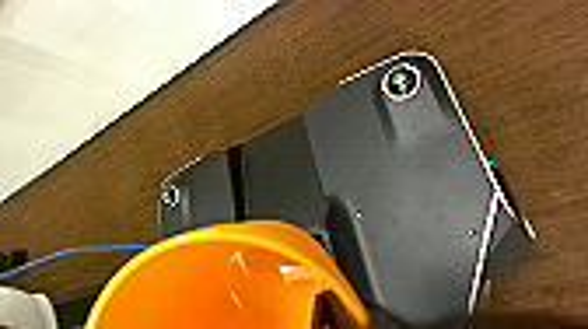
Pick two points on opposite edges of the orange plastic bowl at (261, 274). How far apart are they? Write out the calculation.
True span ~ 8.3 cm
Edges: (117, 274), (341, 274)
Span in pixels = 341 - 117 = 224 px
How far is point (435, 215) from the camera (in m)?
0.416
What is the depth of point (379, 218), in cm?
45.1
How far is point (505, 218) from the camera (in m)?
0.383
